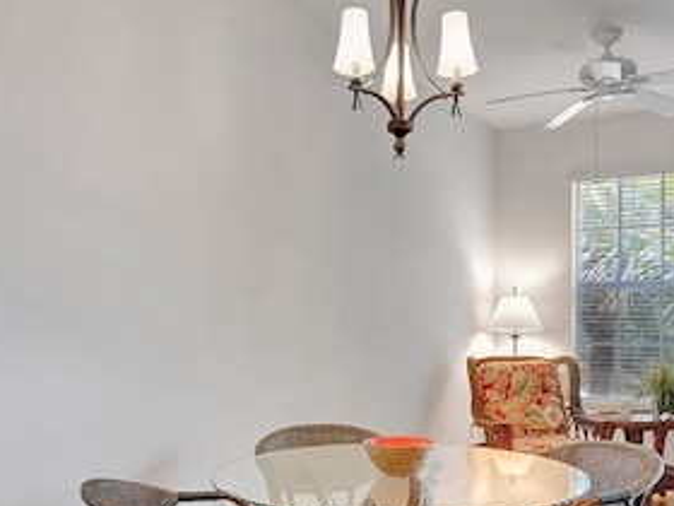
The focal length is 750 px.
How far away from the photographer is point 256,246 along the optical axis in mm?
3391

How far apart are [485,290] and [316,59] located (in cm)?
262

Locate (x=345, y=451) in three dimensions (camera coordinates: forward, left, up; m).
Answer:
(2.71, -0.03, -0.74)

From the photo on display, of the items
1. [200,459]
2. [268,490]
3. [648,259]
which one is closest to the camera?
[268,490]

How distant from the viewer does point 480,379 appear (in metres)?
4.89

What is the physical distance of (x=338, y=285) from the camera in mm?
3935

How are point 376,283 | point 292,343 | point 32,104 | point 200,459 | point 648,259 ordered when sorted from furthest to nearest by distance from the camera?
point 648,259, point 376,283, point 292,343, point 200,459, point 32,104

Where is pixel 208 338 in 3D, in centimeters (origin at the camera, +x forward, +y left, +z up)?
(311, 53, -36)

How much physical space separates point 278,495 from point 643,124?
15.0ft

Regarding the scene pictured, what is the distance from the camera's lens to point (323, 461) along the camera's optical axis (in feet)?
8.34

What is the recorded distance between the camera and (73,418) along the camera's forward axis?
2556 mm

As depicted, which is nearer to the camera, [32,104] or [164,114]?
[32,104]

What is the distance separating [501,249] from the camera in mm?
6022

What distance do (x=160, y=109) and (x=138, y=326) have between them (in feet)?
2.73

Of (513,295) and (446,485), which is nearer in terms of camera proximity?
(446,485)

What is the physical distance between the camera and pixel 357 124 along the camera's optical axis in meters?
4.21

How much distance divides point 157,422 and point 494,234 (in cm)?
383

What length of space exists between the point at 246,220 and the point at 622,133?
349cm

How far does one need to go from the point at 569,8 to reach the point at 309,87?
4.28 feet

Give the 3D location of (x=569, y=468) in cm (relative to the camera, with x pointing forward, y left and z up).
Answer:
(237, -77, -71)

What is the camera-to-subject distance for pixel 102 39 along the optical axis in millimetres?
2797

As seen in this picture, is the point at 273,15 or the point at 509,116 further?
the point at 509,116

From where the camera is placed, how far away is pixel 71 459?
8.30 ft
